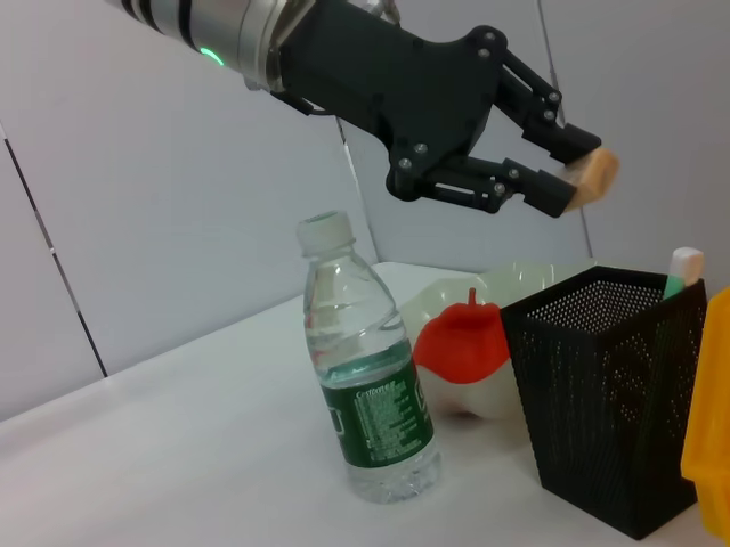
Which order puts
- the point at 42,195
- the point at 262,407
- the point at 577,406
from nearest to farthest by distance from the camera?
the point at 577,406, the point at 262,407, the point at 42,195

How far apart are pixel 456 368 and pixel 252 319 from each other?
48.2 cm

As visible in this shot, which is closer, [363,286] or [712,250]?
[363,286]

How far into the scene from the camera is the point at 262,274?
94.4 cm

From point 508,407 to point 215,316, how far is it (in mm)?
559

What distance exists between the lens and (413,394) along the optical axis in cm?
41.1

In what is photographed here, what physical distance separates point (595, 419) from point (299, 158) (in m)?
0.689

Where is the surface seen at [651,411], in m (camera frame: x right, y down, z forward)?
(0.131, 0.064, 0.327)

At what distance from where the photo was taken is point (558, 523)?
36.3cm

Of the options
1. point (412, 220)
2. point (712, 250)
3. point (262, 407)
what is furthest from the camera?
point (412, 220)

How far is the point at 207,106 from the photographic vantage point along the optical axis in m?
0.879

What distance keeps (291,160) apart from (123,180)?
218 mm

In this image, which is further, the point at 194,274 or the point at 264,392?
the point at 194,274

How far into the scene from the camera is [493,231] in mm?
778

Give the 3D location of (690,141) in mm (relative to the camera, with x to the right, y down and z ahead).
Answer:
(243, -102, 533)

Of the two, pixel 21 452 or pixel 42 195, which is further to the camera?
pixel 42 195

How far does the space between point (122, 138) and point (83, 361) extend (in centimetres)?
27.7

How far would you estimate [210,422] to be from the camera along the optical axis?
62.6 centimetres

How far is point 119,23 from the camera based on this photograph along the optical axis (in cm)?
82.0

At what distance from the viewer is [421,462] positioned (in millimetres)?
417

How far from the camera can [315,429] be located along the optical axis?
551 mm

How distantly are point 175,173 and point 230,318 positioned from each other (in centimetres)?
20.4

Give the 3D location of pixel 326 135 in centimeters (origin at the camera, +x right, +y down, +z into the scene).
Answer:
(-6.4, -19.4, 95.9)
